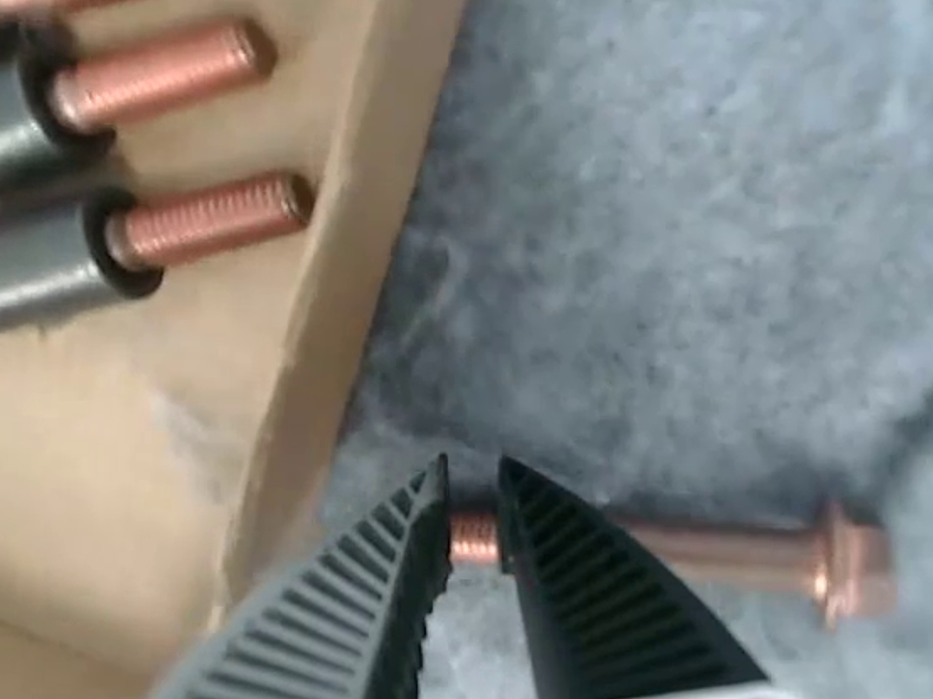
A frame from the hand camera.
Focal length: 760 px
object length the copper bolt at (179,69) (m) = 0.039
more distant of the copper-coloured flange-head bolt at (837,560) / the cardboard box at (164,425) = cardboard box
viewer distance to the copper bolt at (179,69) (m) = 0.123
